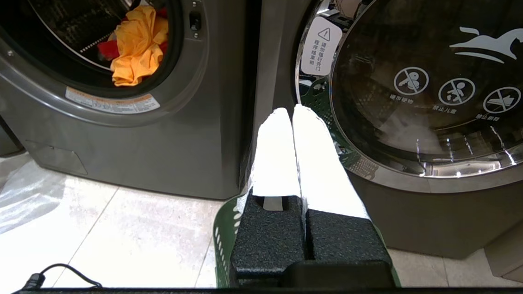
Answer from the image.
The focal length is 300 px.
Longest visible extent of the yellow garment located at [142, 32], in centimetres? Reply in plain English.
The physical length of the yellow garment located at [142, 32] comes to roughly 20.2 centimetres.
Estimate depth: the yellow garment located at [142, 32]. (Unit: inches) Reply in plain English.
From the lens, the yellow garment located at [142, 32] is about 29.1 inches away.
